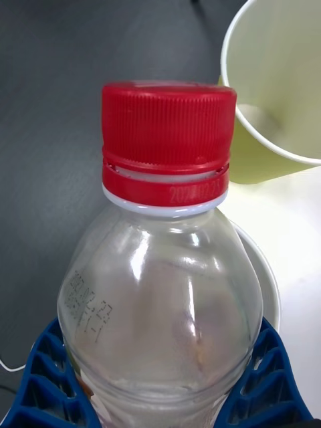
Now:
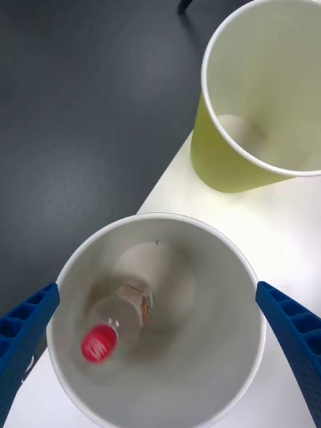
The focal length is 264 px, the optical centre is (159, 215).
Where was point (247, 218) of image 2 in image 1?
[262, 210]
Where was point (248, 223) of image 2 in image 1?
[262, 215]
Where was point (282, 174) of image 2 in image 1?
[302, 163]
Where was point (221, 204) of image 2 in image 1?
[235, 195]
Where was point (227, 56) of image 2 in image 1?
[246, 42]
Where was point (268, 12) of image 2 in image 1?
out of view
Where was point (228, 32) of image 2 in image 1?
[249, 15]
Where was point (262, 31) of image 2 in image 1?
[284, 14]
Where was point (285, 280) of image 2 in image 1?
[300, 273]
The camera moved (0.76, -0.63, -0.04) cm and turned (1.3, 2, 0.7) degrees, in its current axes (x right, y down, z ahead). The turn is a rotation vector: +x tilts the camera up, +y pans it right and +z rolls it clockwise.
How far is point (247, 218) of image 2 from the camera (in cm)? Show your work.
Same point in image 1: (262, 210)
Lens distortion: small
Without the rotation = (262, 210) rotated by (-1.3, -2, -0.7) degrees = (251, 215)
Disparity in x = 251 − 247 = 4 px, too small to triangulate
Estimated depth ≈ 50.2 cm
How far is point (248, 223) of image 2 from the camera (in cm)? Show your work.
Same point in image 1: (262, 215)
Lens distortion: small
Without the rotation = (262, 215) rotated by (-1.3, -2, -0.7) degrees = (252, 220)
Disparity in x = 252 − 248 = 4 px, too small to triangulate
Estimated depth ≈ 50.1 cm
